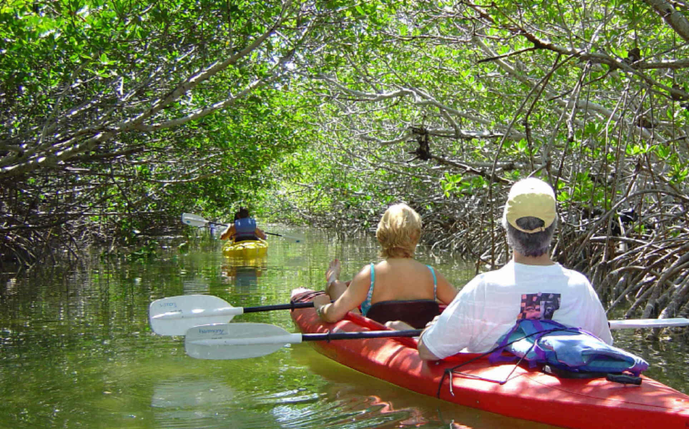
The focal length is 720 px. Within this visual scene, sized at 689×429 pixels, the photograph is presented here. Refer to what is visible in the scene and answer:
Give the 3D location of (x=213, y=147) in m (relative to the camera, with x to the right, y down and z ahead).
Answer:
(-1.97, -1.01, 10.81)

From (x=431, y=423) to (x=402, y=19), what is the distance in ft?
26.2

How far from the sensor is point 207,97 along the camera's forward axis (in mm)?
9797

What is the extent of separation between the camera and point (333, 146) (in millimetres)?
12117

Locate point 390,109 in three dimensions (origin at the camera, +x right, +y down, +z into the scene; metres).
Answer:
(0.68, -1.54, 10.62)

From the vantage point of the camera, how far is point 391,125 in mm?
11695

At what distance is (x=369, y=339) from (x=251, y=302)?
308 cm

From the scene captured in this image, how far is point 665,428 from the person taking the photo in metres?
2.51

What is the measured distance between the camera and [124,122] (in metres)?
6.79

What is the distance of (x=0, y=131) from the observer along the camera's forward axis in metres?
7.22

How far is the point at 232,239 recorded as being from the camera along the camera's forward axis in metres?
12.7

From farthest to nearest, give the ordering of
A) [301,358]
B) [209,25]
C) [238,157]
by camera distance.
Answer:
[238,157] → [209,25] → [301,358]

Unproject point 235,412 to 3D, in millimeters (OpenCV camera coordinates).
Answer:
(-523, 945, 3439)

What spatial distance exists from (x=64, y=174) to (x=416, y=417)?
6187 millimetres

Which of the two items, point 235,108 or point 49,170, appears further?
point 235,108

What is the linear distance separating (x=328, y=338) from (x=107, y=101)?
5.08 metres

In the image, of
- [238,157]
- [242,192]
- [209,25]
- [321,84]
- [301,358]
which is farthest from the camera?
[242,192]

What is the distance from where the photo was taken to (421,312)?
4.05 m

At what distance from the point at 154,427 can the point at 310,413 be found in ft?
2.35

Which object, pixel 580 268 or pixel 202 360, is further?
pixel 580 268

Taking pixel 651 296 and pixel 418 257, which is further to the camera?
pixel 418 257

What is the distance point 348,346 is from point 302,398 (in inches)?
23.8

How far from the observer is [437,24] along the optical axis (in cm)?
877
